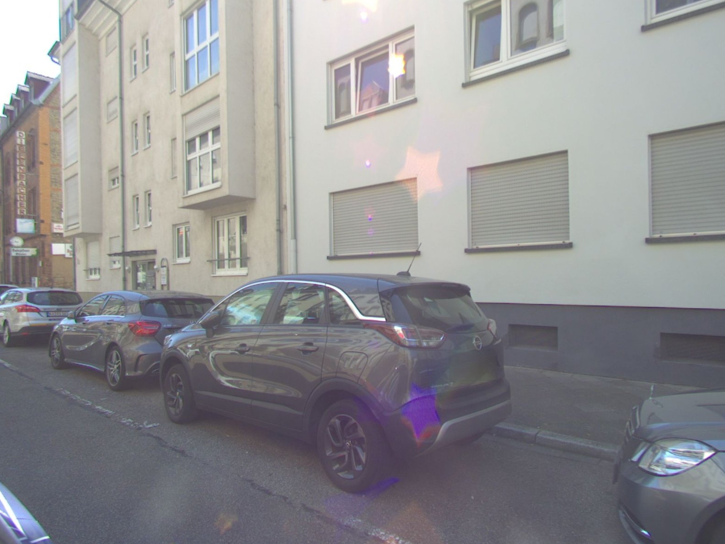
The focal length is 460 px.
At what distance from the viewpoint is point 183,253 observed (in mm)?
14853

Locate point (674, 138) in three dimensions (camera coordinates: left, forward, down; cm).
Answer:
(-411, 601, -171)

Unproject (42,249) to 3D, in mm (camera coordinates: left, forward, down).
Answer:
(18980, 27498, -1322)

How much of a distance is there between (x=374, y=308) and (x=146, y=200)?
52.4 ft

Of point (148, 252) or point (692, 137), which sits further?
point (148, 252)

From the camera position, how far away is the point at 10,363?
363 inches

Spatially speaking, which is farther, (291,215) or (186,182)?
(186,182)

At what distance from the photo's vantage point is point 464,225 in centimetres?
790

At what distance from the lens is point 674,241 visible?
593cm

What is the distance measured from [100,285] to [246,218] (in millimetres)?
11735

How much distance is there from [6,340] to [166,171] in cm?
672

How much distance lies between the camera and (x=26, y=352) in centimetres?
1091

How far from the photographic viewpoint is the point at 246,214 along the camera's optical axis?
12.1m

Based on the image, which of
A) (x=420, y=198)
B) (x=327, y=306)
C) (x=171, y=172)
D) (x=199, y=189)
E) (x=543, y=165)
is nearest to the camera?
(x=327, y=306)

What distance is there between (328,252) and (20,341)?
27.0 feet

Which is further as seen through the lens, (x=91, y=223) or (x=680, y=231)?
(x=91, y=223)

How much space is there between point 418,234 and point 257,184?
5.12m

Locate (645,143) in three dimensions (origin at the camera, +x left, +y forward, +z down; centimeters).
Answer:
(-383, 618, -170)

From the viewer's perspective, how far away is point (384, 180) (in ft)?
29.4

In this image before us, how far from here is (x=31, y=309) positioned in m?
11.3

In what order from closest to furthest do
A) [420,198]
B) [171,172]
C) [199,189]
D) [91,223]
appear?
[420,198], [199,189], [171,172], [91,223]

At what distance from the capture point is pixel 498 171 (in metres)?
7.58

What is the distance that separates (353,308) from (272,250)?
8196 millimetres
